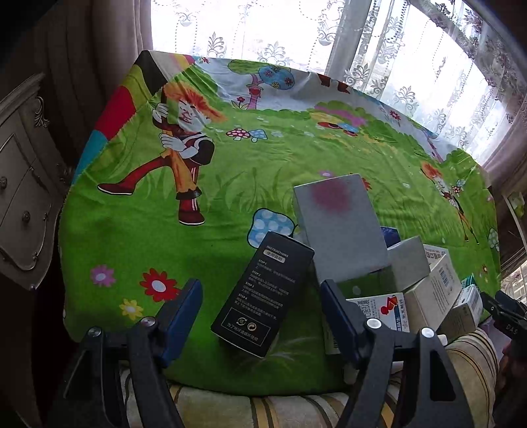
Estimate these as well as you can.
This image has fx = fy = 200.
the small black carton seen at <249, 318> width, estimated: 0.037 m
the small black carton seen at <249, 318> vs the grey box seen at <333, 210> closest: The small black carton
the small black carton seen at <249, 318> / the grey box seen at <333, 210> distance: 0.108 m
